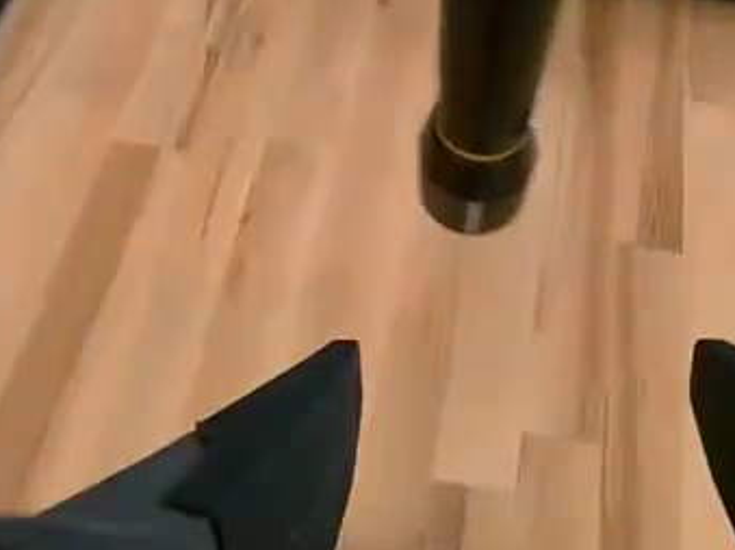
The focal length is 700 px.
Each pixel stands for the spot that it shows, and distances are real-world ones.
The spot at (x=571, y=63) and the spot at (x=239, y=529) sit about 485 mm from each other.
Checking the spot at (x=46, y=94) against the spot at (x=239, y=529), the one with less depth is the spot at (x=239, y=529).
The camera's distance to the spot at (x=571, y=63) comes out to 488 mm.
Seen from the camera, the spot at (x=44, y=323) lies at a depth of 399 mm.
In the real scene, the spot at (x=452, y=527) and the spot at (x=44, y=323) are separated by 240 mm, point to point.
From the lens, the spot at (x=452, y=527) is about 363 mm away.
